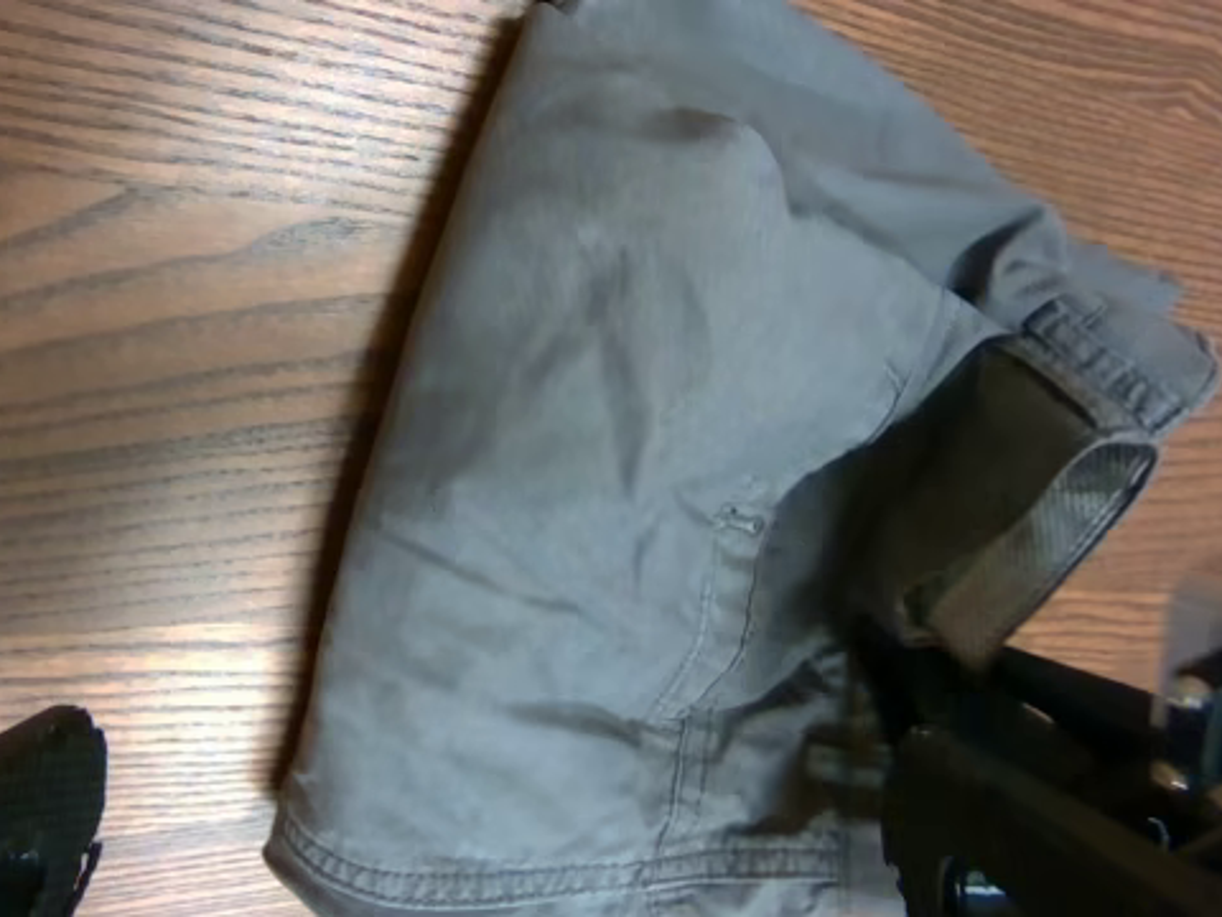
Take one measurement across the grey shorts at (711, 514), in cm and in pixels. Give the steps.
Physical span ≈ 19.6 cm
Edge pixels: (393, 403), (1020, 623)
Span in pixels = √((1020 - 393)² + (623 - 403)²) = 664 px
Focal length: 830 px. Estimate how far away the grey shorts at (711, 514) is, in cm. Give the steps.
Distance = focal length · physical span / span in pixels = 830 · 19.6 / 664 = 24.5 cm
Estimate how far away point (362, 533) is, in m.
0.221
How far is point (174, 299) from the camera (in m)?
0.205
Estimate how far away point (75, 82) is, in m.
0.182
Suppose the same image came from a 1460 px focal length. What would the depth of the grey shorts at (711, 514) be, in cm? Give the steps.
Distance = focal length · physical span / span in pixels = 1460 · 19.6 / 664 = 43.1 cm
